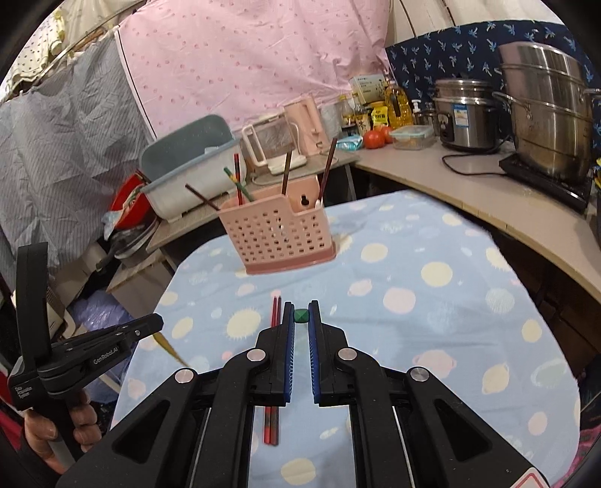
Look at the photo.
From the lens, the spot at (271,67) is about 80cm away.
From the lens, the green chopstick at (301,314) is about 13cm away.
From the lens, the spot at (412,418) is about 5cm away.
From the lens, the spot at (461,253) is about 33cm away.
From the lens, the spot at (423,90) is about 87cm away.
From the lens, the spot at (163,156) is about 81cm away.
